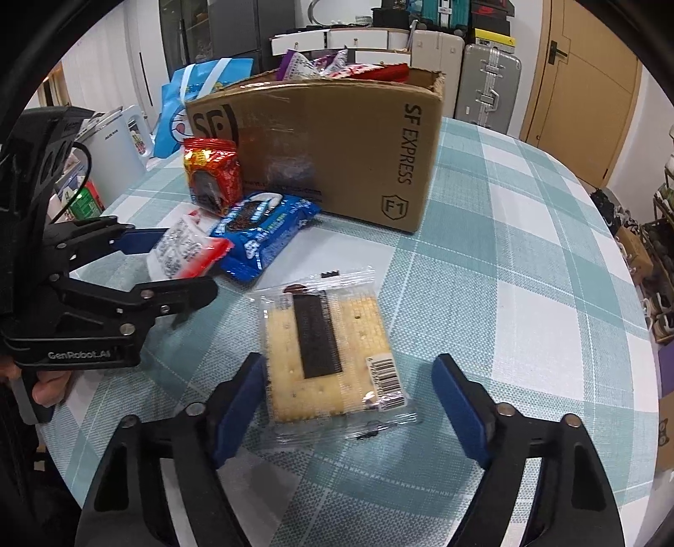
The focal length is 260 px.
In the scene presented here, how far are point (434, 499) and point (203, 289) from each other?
0.168m

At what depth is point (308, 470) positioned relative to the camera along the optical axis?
0.101m

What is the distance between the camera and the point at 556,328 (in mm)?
142

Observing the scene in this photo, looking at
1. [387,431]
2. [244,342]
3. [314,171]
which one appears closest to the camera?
[387,431]

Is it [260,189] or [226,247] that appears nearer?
[226,247]

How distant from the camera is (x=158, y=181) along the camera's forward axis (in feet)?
0.938

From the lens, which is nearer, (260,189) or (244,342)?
(244,342)

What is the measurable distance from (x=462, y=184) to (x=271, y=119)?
0.672 ft

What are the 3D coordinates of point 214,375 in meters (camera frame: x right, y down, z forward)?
(-0.077, 0.048, 0.128)

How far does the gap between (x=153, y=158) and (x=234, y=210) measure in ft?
2.116

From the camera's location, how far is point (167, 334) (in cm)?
14.1

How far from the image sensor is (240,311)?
0.153 meters

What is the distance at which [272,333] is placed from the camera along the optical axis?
13.2 centimetres

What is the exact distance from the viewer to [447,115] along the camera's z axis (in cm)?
139.4

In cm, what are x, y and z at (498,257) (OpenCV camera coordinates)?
(11.9, -2.7, 18.1)

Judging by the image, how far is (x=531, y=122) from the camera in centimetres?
140.7

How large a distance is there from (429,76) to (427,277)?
0.227 metres
